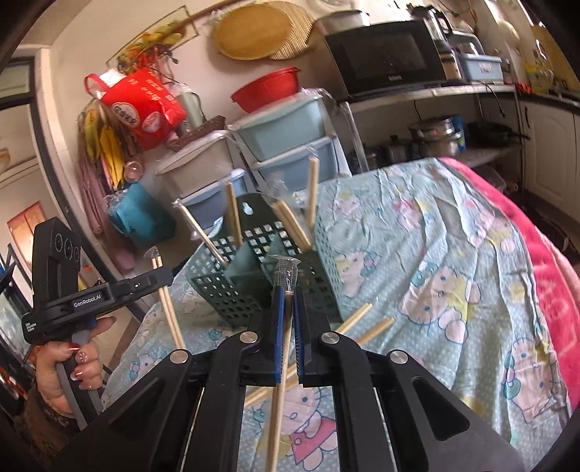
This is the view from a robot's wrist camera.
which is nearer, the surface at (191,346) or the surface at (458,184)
The surface at (191,346)
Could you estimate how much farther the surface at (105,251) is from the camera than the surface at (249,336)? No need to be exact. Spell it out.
One hundred six centimetres
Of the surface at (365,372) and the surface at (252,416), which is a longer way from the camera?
The surface at (252,416)
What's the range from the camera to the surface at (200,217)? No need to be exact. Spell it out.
Eighty-seven centimetres
